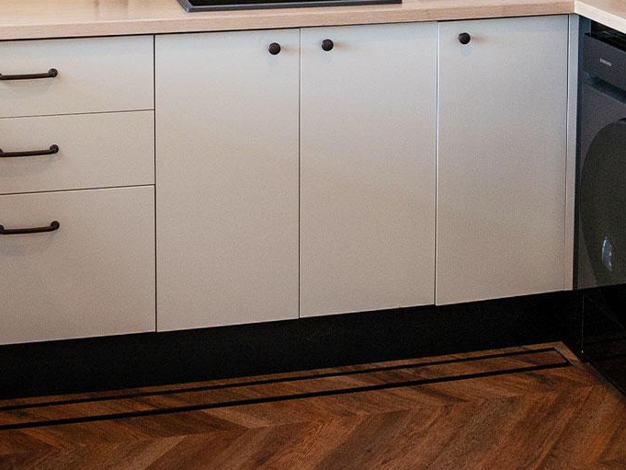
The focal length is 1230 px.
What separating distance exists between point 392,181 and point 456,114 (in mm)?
213

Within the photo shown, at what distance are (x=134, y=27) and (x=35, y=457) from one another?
0.93 m

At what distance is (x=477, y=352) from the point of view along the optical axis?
3.11 metres

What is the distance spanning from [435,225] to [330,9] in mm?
569

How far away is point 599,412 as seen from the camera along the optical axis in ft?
9.08

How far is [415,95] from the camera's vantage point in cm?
279

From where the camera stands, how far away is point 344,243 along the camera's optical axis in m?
2.86

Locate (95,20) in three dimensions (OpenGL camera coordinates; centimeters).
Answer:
(-46, 45, -257)

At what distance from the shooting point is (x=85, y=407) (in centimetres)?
281

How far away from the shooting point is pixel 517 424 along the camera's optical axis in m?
2.72

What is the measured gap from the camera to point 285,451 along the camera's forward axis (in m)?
2.60

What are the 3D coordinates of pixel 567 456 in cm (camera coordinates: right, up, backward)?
(53, -47, -257)

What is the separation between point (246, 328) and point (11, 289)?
57 centimetres

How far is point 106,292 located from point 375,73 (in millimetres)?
781

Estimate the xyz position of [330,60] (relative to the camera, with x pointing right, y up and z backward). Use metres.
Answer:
(0.04, 0.39, -2.72)

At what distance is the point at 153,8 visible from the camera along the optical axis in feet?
8.90

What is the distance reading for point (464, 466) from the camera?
253 centimetres

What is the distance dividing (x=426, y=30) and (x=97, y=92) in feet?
2.44
